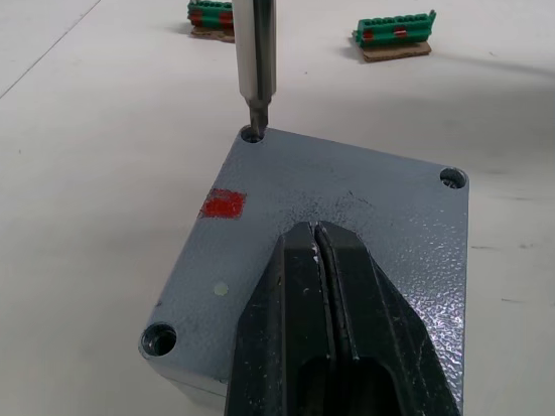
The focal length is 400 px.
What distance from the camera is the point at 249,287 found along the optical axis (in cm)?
9.3

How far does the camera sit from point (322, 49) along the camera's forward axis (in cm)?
23.8

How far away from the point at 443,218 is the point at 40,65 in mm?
234

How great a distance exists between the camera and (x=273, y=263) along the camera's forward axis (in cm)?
8.7

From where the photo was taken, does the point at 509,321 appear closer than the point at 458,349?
No

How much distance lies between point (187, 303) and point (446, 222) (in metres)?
0.070

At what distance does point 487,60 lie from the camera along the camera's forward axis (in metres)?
0.233

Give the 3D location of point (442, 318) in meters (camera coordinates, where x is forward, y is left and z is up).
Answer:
(0.089, -0.037, -0.025)

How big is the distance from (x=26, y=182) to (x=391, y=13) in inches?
9.38

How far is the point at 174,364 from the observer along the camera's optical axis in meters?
0.081

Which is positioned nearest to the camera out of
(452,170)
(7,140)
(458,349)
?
(458,349)

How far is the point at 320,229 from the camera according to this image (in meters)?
0.099

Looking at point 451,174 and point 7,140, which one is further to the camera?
point 7,140

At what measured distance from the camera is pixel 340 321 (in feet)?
0.212

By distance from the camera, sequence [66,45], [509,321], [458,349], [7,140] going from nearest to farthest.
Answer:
[458,349]
[509,321]
[7,140]
[66,45]

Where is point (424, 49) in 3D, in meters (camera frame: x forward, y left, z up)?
(0.233, -0.087, 0.094)

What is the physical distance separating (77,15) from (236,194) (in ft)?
0.743

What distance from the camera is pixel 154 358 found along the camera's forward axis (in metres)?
0.082

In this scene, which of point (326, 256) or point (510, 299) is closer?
point (326, 256)

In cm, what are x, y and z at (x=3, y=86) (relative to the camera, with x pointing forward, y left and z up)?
(21.6, 15.3, 6.8)

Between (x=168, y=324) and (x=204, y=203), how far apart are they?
3.5cm

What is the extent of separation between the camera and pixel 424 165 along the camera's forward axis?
0.375 feet

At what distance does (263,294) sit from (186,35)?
0.214 m
